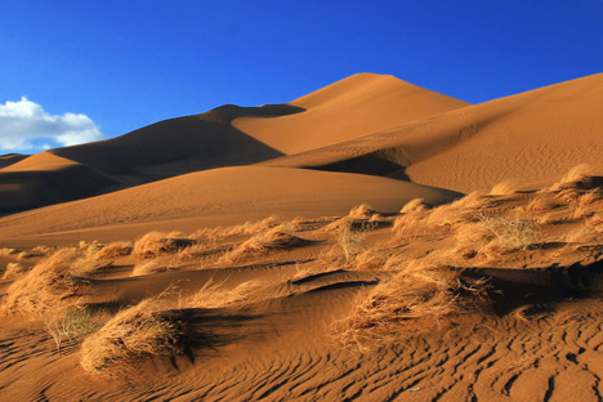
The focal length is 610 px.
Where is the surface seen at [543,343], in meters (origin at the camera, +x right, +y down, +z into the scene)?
(1.98, 1.17, 5.12)

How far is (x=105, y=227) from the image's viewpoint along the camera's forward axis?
26090 millimetres

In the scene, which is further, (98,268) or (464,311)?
(98,268)

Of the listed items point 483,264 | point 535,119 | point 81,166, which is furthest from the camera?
point 81,166

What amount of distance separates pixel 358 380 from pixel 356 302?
5.28ft

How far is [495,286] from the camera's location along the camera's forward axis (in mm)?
6419

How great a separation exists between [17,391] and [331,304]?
3051 mm

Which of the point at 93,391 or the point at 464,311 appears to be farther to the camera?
the point at 464,311

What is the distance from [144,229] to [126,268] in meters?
9.63

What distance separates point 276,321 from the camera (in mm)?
5965

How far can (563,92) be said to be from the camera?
5645 cm

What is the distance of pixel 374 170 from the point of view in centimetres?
4777

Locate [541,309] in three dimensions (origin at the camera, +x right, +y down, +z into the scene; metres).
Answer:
(2.36, 1.07, 6.13)

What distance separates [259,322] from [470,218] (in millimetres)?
9733

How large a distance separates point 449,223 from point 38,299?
31.9ft

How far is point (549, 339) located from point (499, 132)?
4554cm

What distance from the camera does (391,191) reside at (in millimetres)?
31919

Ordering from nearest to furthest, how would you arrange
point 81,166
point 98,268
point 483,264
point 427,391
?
point 427,391, point 483,264, point 98,268, point 81,166

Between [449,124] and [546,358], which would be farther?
[449,124]

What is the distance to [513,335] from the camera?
5392 mm

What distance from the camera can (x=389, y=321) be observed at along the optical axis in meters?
5.65

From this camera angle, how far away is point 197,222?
77.4ft

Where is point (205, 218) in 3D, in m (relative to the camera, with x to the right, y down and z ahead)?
(-3.96, 0.72, 24.81)
